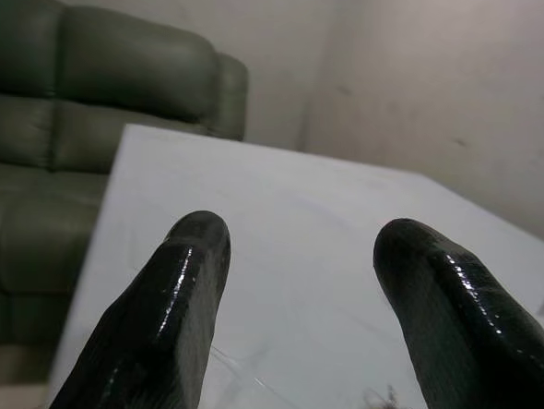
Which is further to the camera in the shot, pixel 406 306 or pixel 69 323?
pixel 69 323

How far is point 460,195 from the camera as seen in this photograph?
0.991 m

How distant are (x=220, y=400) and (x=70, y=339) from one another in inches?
3.68

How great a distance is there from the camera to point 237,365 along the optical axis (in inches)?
8.69

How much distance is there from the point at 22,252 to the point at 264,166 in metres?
0.596

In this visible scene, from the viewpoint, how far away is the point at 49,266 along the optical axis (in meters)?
0.874

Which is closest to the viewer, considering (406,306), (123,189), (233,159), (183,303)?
(183,303)

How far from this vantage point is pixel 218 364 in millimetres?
218

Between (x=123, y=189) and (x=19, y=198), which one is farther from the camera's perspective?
(x=19, y=198)

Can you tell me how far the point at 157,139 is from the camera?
2.262 ft

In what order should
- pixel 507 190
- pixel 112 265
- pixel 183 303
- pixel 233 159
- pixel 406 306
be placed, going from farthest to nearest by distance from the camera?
1. pixel 507 190
2. pixel 233 159
3. pixel 112 265
4. pixel 406 306
5. pixel 183 303

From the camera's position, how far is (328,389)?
0.221 meters

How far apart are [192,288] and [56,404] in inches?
0.99

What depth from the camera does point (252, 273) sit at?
32.2 cm

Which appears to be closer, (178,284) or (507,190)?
(178,284)

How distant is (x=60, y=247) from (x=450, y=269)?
96.4 cm

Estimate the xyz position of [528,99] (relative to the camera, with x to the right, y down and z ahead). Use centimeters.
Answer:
(59.9, -24.5, 85.8)

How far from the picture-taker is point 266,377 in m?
0.218

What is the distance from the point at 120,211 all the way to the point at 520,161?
0.888 metres

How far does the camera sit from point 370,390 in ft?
0.748

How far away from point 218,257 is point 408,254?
44mm

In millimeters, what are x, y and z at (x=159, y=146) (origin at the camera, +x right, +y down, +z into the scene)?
(-193, -101, 651)

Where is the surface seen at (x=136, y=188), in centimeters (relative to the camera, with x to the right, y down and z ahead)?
(-15.8, -1.9, 44.2)
